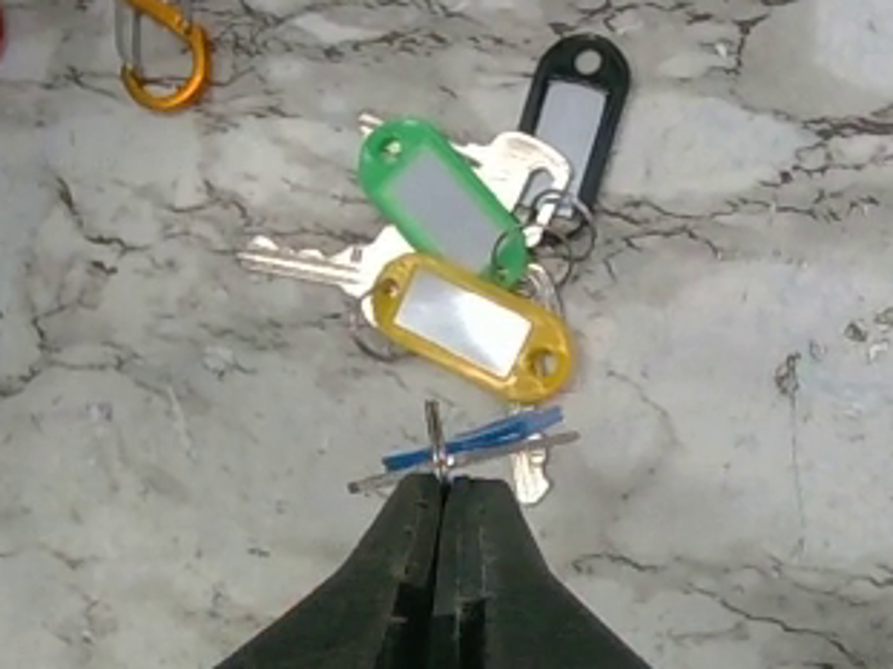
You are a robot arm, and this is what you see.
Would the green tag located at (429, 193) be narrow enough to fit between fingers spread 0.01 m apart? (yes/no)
no
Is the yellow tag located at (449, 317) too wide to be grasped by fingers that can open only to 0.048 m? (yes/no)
no
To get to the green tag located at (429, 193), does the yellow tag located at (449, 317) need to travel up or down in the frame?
up
